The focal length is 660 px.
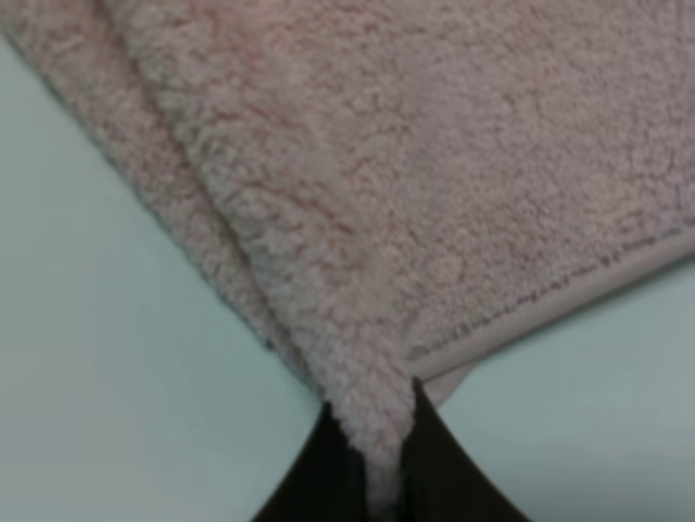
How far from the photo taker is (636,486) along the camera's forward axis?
0.129 meters

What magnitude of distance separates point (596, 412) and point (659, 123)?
0.182 feet

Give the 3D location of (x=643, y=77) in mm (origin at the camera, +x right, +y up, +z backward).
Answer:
(55, 34, -125)

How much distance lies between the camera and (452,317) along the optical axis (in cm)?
11.8

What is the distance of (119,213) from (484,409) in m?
0.074

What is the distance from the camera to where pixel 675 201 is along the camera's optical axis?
0.123 meters

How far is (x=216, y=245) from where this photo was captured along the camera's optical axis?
4.49 inches

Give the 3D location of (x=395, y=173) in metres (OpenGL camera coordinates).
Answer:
(0.008, 0.016, -0.118)

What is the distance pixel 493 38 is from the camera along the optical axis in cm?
12.2

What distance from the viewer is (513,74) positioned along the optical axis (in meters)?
0.122

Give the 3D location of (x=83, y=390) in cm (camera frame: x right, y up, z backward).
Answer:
(-4.5, -2.2, -11.3)

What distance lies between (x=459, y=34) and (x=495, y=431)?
7.3cm

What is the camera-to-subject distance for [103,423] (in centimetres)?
11.4

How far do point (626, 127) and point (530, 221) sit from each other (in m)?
0.026

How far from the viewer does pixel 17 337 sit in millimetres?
111

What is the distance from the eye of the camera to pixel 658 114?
0.409 feet

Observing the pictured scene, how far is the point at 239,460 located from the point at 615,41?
103 millimetres
